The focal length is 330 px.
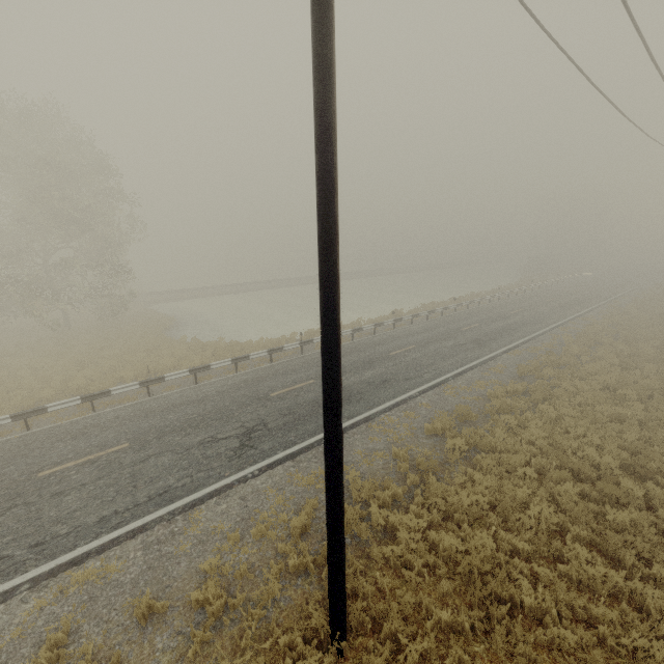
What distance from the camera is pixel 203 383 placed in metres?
15.6

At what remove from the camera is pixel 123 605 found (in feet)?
20.1

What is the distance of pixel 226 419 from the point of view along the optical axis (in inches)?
473

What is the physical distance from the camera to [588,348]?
1914 centimetres

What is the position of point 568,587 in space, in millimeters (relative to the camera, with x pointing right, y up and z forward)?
(4185, -4535, 5887)

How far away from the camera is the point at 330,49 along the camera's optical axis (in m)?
3.19

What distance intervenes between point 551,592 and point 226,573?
6044 mm

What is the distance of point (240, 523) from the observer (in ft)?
25.8

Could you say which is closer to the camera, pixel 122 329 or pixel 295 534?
pixel 295 534

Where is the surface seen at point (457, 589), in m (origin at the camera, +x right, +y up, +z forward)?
(2.42, -4.98, 6.42)

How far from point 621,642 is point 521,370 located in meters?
11.4

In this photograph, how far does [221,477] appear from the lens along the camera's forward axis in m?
9.19

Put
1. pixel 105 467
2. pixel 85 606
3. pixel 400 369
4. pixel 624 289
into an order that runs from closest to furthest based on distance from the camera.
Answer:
pixel 85 606 → pixel 105 467 → pixel 400 369 → pixel 624 289

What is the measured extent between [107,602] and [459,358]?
16159 millimetres

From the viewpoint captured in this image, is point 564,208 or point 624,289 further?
point 564,208

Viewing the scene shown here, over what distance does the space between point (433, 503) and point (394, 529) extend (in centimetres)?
117

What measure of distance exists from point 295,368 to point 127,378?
8.11m

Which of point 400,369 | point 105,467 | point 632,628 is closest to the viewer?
point 632,628

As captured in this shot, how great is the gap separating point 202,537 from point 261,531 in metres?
1.34

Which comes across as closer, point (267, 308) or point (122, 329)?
point (122, 329)

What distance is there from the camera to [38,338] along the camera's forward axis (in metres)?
24.6

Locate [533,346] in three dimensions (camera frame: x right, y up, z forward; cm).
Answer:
(1202, -83, 1978)
